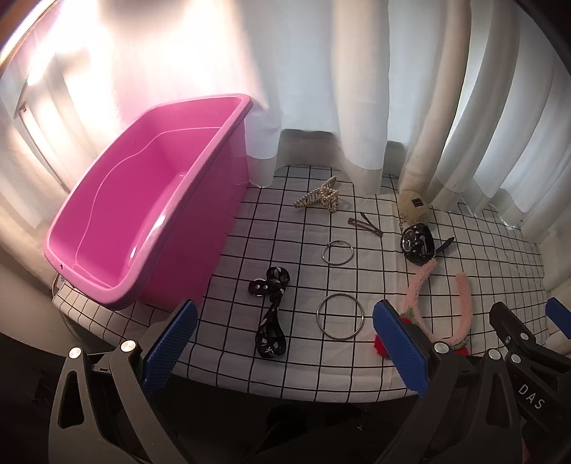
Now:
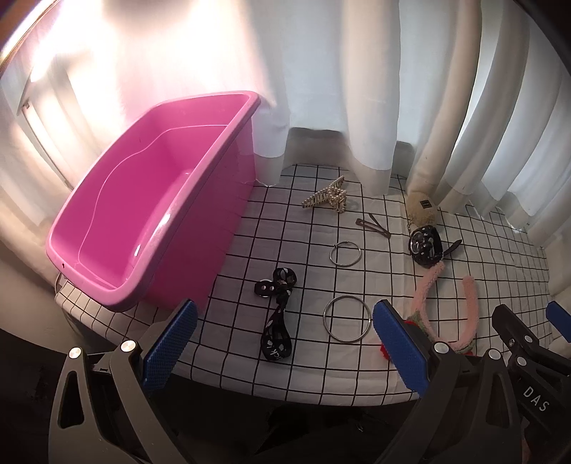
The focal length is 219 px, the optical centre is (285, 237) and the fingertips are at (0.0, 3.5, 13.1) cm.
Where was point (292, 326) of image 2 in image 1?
[286, 324]
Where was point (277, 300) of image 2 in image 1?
[271, 299]
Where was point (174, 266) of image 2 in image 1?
[169, 265]
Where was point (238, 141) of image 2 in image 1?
[231, 143]
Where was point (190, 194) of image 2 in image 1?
[184, 195]
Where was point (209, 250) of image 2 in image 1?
[203, 250]
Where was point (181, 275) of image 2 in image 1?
[175, 274]
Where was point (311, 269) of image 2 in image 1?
[304, 268]
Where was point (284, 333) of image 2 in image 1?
[279, 331]
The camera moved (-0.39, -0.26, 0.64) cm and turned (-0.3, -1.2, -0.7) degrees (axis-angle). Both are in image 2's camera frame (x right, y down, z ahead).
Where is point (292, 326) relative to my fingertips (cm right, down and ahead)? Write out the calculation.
Match in image 1: (286, 324)
Lens distortion: small
With the camera's turn undone = (286, 324) rotated by (0.3, 1.2, 0.7) degrees = (290, 323)
Parallax in y = 323 - 326 = -3 px, too small to triangulate
Depth by eye: about 29.8 cm
Right of the camera: about 1.0 cm
Down from the camera: about 12.8 cm
Offset = (right, down, depth) - fingertips = (1.0, 12.8, 29.8) - (0.0, 3.5, 13.1) = (1.0, 9.3, 16.7) cm
Is that point where the fingertips would close? no
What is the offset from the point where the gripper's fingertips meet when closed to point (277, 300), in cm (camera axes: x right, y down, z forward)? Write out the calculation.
Match in image 1: (271, 299)
Lens distortion: small
With the camera's turn undone = (271, 299) rotated by (0.3, 1.2, 0.7) degrees = (275, 298)
Parallax in x = 275 - 277 = -2 px, too small to triangulate
Depth by eye: about 29.8 cm
Right of the camera = (x - centre x) * depth / focal length = (277 - 285) * 29.8 / 219 = -1.1 cm
Down from the camera = (y - centre y) * depth / focal length = (300 - 237) * 29.8 / 219 = 8.6 cm
Offset = (right, down, depth) - fingertips = (-1.1, 8.6, 29.8) - (0.0, 3.5, 13.1) = (-1.1, 5.1, 16.7) cm
Is that point where the fingertips would close? no
